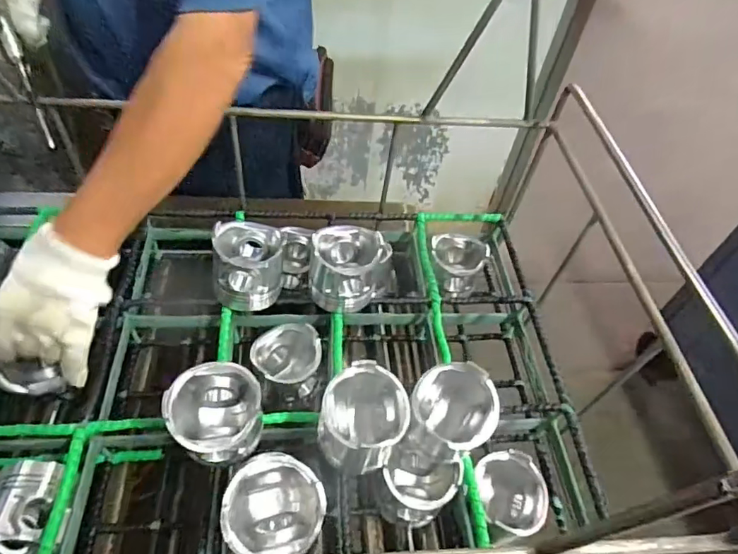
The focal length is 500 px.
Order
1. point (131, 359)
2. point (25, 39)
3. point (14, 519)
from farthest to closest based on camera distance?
point (131, 359), point (25, 39), point (14, 519)

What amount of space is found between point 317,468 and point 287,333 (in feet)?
0.552

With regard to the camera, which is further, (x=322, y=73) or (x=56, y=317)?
(x=322, y=73)

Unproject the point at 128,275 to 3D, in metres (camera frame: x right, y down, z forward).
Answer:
(-0.300, -0.001, 0.622)

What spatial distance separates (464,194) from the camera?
57.89 inches

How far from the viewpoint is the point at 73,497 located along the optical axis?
0.484 meters

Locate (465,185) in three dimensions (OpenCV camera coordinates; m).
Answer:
(0.282, -0.266, 1.453)

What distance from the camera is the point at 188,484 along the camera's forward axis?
1.905ft

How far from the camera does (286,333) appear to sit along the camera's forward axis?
0.632 m

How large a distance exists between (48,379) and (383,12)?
95.7 cm

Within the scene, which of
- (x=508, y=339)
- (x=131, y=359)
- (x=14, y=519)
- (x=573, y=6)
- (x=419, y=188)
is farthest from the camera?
(x=419, y=188)

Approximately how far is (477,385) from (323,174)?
96.8cm

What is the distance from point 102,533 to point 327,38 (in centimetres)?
101.0

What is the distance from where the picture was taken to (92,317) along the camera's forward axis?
1.692ft

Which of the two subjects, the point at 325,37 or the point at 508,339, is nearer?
the point at 508,339

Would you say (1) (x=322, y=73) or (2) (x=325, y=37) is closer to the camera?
(1) (x=322, y=73)

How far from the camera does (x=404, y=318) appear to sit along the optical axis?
0.692 m

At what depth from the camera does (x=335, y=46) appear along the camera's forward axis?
1.128 metres

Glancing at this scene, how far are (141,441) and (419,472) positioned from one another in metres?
0.312

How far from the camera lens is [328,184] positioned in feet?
4.520

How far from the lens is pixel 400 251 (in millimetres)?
813

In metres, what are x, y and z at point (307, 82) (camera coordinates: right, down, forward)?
(-0.091, -0.290, 0.743)

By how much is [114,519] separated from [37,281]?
0.893ft
